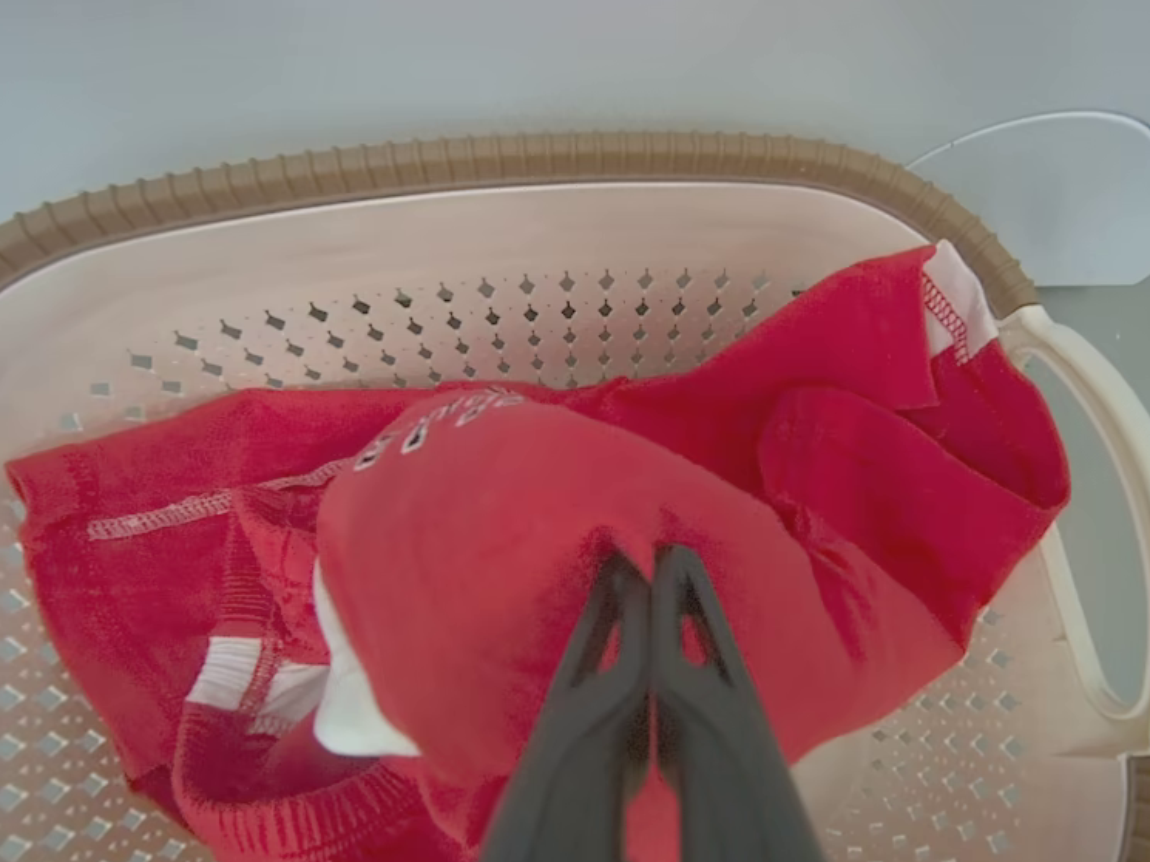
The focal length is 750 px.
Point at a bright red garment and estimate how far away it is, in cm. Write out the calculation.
Pixel: (843, 462)
Edges: (122, 758), (1064, 471)
Size in pixels = √((1064 − 122)² + (758 − 471)²) = 985 px
Real size ≈ 26.2 cm
Distance = focal length × real size / size in pixels = 750 × 26.2 / 985 = 19.9 cm
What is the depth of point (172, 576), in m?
0.205
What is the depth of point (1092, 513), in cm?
32.8
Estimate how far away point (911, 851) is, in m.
0.209
